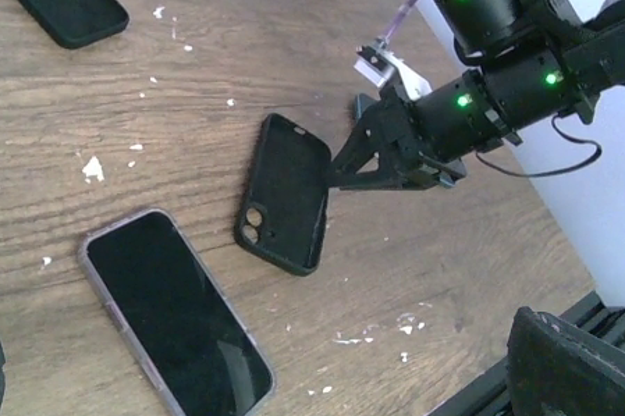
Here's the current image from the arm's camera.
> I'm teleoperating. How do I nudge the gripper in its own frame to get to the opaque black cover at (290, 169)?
right: 3.5 centimetres, down: 15.2 centimetres, forward: 36.9 centimetres
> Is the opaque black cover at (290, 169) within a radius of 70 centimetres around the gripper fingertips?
yes
